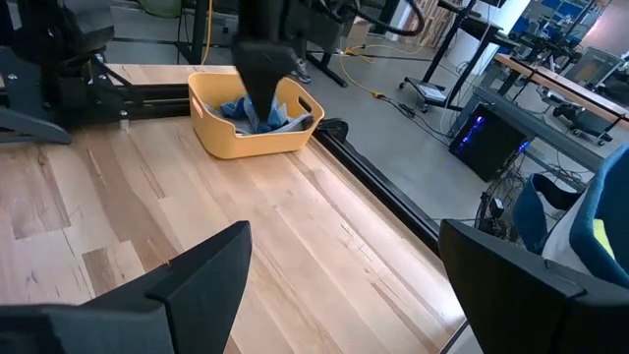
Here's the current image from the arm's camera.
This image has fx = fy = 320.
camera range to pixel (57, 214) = 13.4 in
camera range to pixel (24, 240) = 12.2 in
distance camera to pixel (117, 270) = 12.5 in
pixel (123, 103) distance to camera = 18.7 in
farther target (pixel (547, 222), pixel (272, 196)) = pixel (272, 196)
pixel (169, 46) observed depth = 101.5 in
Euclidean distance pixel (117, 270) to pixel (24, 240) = 3.7 in
